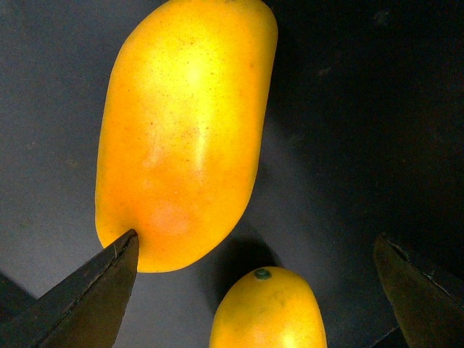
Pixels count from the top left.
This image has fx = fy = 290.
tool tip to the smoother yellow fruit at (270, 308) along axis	0.8 cm
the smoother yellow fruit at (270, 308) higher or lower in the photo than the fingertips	Lower
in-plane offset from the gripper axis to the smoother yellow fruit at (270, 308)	Right 0.9 cm, down 4.7 cm
